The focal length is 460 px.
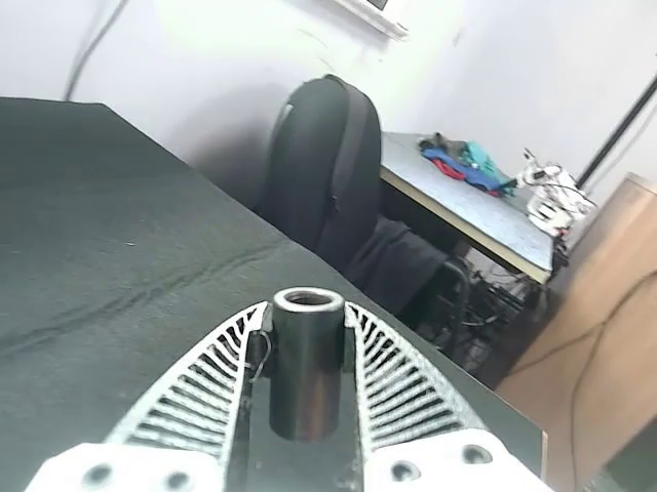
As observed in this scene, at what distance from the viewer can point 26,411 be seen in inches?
8.83

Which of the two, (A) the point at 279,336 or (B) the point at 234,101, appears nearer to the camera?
(A) the point at 279,336

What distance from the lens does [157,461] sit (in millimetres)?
74

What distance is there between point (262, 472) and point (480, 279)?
0.993m

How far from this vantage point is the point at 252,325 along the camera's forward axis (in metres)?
0.119

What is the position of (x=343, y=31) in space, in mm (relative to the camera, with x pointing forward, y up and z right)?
(903, 401, 34)

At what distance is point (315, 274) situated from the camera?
45.9 cm

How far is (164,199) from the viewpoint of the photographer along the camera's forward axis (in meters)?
0.446

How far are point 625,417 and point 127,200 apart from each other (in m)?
0.996

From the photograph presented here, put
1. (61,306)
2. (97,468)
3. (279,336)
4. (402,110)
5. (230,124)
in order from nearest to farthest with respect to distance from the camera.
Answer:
(97,468)
(279,336)
(61,306)
(230,124)
(402,110)

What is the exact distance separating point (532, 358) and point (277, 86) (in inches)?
29.75

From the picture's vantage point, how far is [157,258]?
367mm

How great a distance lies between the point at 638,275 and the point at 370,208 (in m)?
0.531

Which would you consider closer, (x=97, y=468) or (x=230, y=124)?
(x=97, y=468)

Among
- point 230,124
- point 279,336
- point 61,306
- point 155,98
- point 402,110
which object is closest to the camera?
point 279,336

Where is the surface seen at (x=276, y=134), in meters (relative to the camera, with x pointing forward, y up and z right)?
(0.613, 0.137, -0.064)

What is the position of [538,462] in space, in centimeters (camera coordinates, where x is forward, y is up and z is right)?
(36.7, -17.6, 16.7)

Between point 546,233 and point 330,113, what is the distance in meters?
0.597

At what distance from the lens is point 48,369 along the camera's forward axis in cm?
24.8

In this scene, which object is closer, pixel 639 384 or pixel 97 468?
pixel 97 468

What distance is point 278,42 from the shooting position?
30.43 inches

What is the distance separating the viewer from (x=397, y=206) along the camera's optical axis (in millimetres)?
873

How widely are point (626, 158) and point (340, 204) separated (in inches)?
35.83
